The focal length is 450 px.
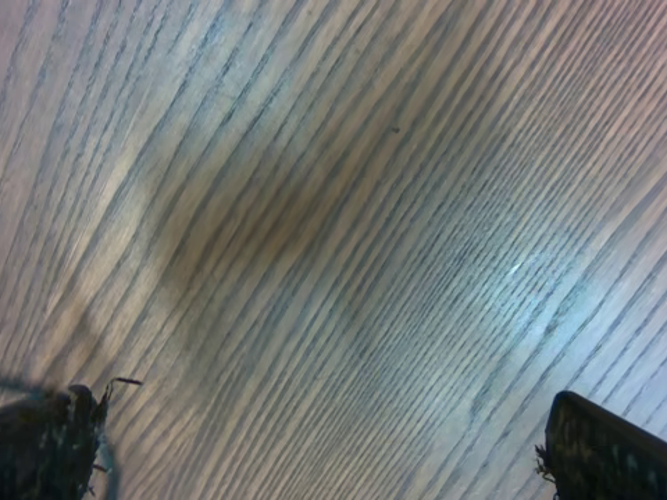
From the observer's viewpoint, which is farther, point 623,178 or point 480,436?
point 480,436

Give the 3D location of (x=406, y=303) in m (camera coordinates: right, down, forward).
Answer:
(0.028, 0.021, 0.174)

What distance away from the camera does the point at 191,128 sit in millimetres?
153

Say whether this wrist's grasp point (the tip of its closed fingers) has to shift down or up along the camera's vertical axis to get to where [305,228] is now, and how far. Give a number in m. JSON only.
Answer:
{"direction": "up", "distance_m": 0.042}

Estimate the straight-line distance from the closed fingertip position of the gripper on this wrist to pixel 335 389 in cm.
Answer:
9.1

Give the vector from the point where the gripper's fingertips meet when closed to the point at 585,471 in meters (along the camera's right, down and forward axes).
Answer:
(0.046, 0.006, -0.014)

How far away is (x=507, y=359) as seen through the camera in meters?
0.183

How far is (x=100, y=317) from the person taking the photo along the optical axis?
0.560ft

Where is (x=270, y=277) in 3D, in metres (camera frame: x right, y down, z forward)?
(-0.024, 0.010, 0.169)

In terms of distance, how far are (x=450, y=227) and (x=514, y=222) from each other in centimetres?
2.4

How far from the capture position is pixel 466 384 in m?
0.186

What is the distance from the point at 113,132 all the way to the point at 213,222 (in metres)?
0.045

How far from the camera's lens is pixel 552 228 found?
0.553 ft

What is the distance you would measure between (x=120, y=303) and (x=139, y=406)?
0.045 metres

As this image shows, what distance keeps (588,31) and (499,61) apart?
0.031 metres

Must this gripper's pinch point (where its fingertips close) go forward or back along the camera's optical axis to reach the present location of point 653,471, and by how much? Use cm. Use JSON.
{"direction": "back", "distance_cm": 3.0}

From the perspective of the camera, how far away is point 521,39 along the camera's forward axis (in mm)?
150

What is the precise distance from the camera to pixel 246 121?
0.153 meters

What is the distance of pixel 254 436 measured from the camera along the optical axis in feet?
0.618

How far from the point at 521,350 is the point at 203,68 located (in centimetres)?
16.0

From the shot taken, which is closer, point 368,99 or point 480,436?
point 368,99

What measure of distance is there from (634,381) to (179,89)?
8.39 inches

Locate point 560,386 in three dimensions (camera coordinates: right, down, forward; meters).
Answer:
(0.095, 0.057, 0.189)

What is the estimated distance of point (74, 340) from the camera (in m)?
0.173
